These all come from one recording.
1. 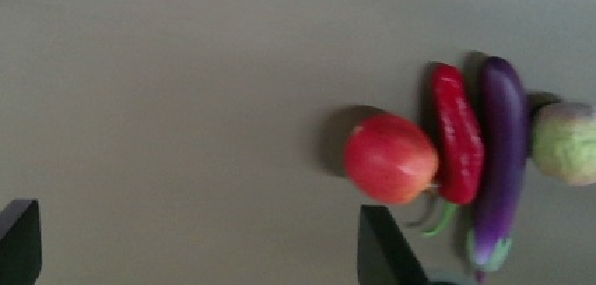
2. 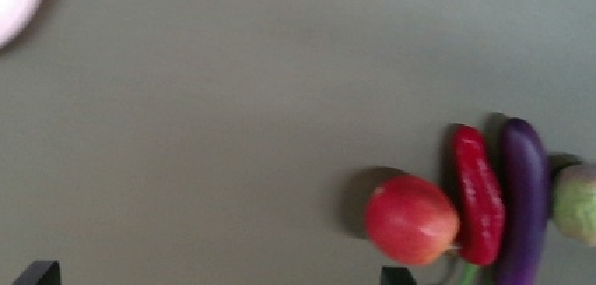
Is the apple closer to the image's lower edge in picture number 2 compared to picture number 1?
Yes.
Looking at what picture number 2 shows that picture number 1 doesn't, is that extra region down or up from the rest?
Up.
